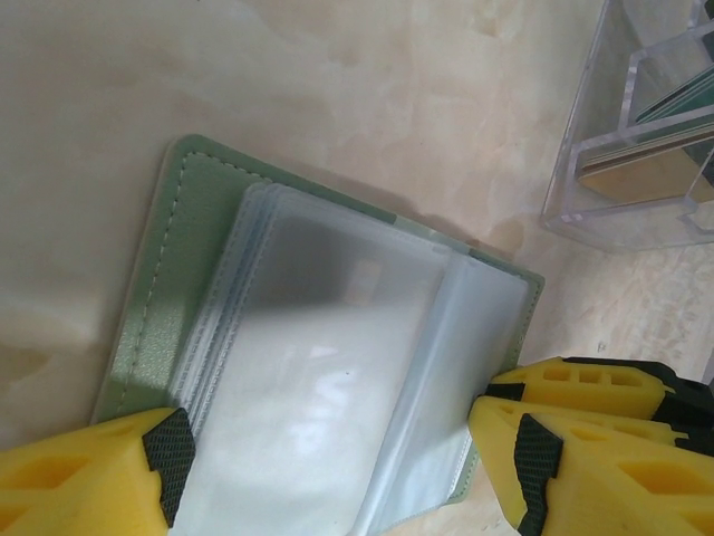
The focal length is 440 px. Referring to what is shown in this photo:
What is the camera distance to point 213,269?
91 millimetres

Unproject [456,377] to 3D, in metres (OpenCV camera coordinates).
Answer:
(0.039, 0.038, 0.159)

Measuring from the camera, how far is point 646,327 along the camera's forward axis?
1.102 feet

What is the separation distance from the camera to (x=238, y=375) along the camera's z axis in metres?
0.099

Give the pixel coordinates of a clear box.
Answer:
(592, 166)

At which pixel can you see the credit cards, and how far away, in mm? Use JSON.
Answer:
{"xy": [658, 135], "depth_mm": 156}

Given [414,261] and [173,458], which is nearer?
[173,458]

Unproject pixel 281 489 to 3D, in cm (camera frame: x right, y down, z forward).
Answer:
(-1.8, 5.7, 11.5)

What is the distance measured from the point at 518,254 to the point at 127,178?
0.147m

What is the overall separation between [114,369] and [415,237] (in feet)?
0.271

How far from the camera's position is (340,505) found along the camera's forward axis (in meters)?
0.134

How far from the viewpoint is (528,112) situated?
0.509ft

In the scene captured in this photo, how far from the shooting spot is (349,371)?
0.120m

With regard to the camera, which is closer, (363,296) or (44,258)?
(44,258)

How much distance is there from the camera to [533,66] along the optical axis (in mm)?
150

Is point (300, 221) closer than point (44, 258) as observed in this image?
No

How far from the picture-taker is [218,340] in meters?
0.094

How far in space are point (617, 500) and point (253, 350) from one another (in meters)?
0.072

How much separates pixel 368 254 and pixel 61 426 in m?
0.076
